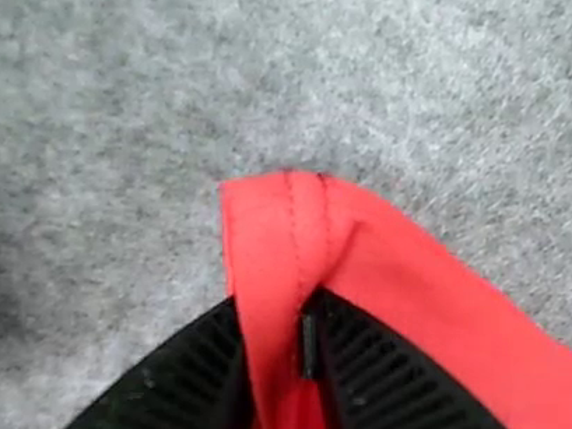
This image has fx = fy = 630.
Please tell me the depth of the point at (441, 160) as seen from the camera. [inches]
4.7

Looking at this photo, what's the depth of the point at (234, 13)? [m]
0.110

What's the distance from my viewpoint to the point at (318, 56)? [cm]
11.3

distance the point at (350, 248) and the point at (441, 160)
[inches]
1.0

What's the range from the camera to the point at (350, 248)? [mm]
122

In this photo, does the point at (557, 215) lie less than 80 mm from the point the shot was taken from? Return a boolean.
false

